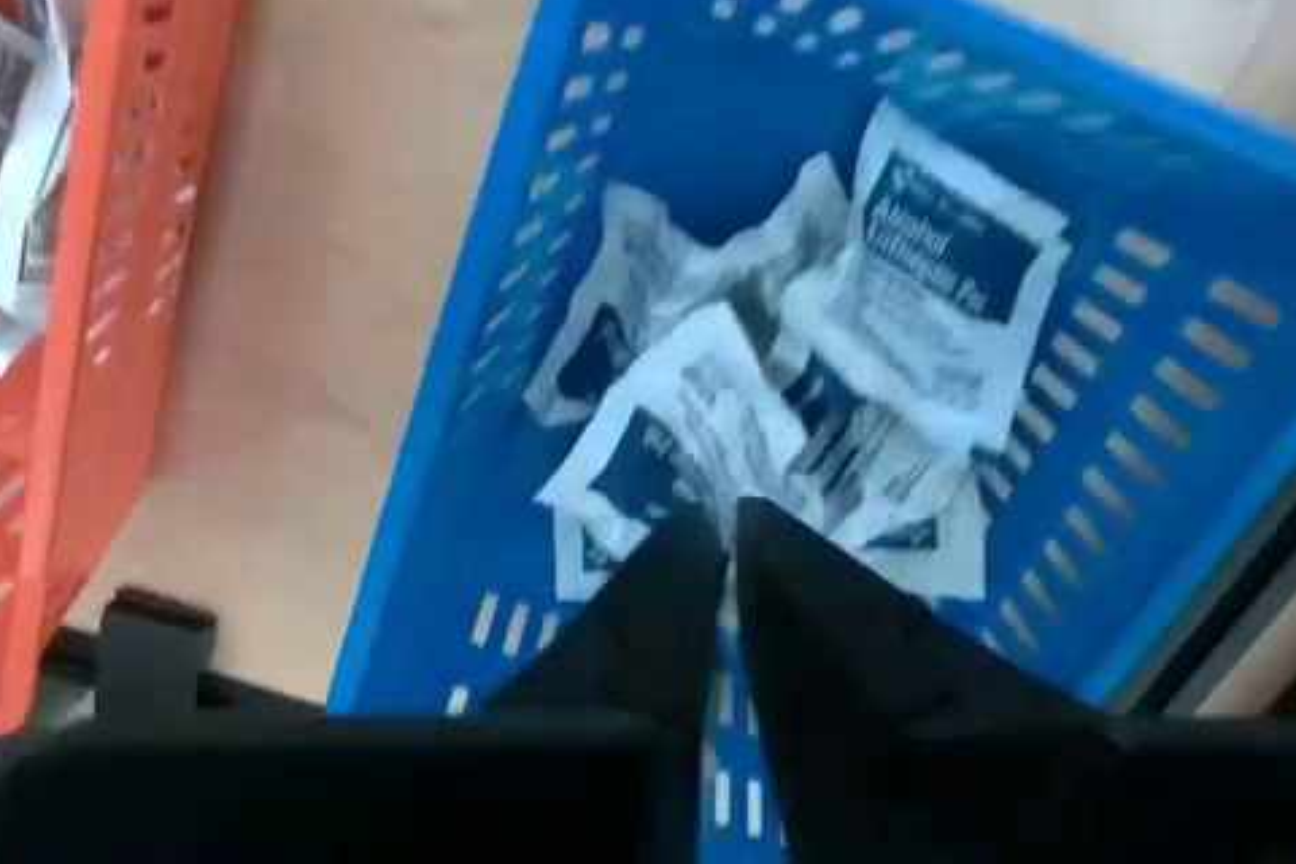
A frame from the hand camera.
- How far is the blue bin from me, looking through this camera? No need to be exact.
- 15 cm
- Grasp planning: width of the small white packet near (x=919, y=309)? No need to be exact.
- 4 cm
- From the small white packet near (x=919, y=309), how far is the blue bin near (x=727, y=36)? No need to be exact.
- 6 cm
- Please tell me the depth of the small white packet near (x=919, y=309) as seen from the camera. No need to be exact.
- 15 cm
